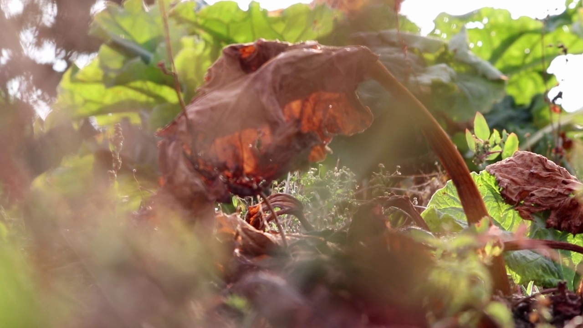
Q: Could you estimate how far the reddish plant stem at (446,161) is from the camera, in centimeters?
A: 95.0 centimeters
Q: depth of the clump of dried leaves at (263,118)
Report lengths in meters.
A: 0.919 meters
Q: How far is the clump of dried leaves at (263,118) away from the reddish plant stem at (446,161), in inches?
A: 8.4 inches
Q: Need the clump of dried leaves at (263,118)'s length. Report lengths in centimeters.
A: 26.9 centimeters
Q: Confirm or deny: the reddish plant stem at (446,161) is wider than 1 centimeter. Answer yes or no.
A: yes
